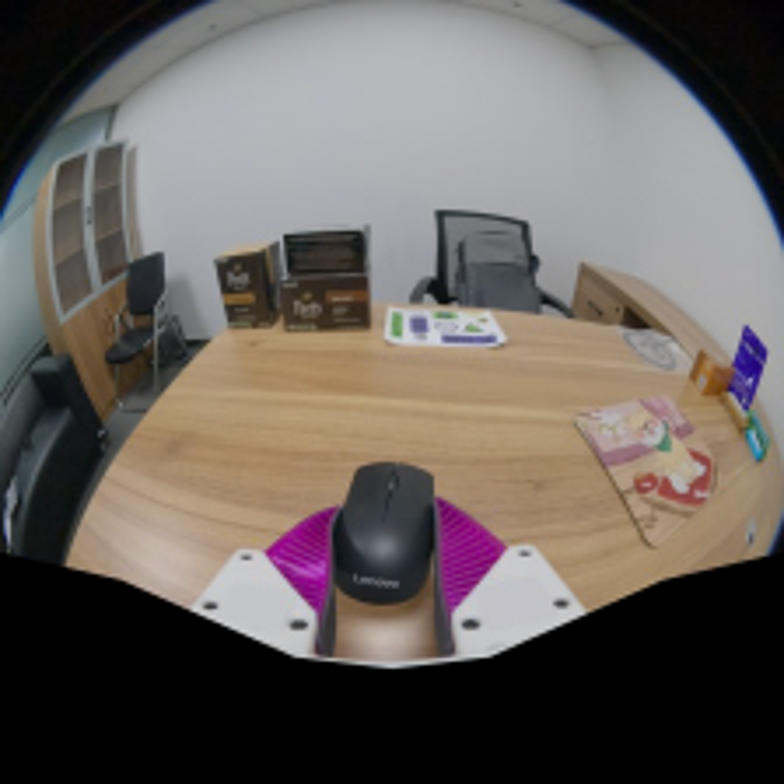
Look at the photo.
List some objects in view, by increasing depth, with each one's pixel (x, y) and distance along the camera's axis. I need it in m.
- brown cardboard box: [250, 274], 0.455 m
- brown cardboard box: [327, 302], 0.473 m
- white printed sheet: [404, 327], 0.512 m
- wooden cabinet: [607, 295], 0.969 m
- gray backpack: [495, 271], 1.050 m
- black chair: [484, 260], 1.055 m

